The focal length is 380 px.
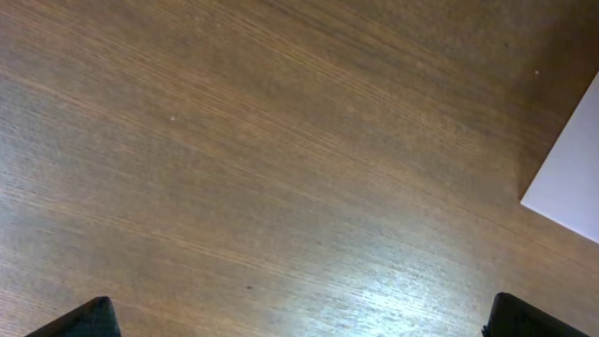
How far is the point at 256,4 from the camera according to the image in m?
0.250

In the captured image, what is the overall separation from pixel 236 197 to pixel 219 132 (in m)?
0.049

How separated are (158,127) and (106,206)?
0.221 ft

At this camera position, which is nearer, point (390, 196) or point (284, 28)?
point (284, 28)

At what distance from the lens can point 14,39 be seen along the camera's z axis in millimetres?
232

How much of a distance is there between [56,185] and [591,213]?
37.2cm

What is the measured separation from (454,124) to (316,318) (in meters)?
0.195

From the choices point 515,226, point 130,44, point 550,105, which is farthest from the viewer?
point 515,226

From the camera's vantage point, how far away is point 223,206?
11.09 inches

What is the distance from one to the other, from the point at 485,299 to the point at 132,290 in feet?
1.009

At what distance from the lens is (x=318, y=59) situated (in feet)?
0.871

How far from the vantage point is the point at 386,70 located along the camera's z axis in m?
0.275

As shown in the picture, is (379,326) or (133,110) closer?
(133,110)

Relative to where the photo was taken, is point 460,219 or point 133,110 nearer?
point 133,110

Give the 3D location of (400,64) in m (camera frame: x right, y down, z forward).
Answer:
(0.073, -0.075, 0.276)

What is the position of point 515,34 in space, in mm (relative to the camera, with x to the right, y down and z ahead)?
(163, -100, 285)

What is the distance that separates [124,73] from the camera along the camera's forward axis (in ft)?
0.811

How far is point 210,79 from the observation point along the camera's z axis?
0.843ft

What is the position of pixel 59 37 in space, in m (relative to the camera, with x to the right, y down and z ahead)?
(-0.146, -0.080, 0.236)

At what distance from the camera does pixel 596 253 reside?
35.8 centimetres

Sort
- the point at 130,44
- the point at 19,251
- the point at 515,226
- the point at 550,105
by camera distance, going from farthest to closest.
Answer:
the point at 515,226 → the point at 550,105 → the point at 19,251 → the point at 130,44

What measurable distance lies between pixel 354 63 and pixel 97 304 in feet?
0.746

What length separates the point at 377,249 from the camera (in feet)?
1.029
